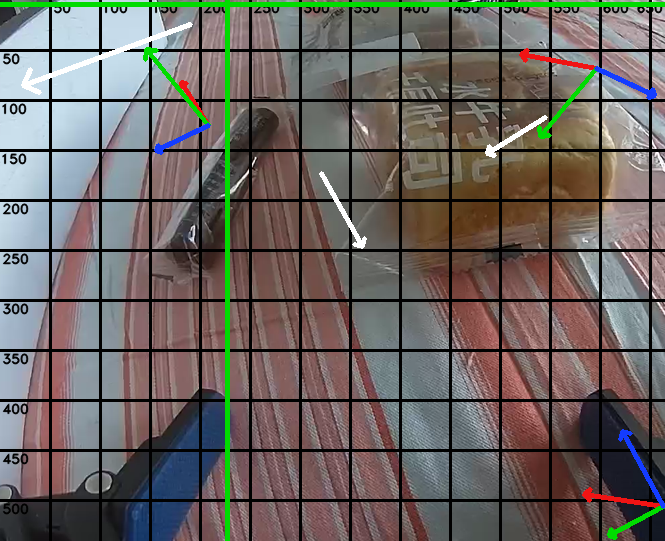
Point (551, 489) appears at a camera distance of 87 millimeters.
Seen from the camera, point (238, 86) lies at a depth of 238 millimeters.
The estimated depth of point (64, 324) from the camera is 144 millimeters.
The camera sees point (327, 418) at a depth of 110 millimeters.
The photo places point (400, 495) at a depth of 94 millimeters.
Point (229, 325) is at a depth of 133 millimeters.
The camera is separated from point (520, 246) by 111 millimeters.
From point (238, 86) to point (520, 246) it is 203 millimeters.
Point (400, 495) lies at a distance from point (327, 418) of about 29 millimeters.
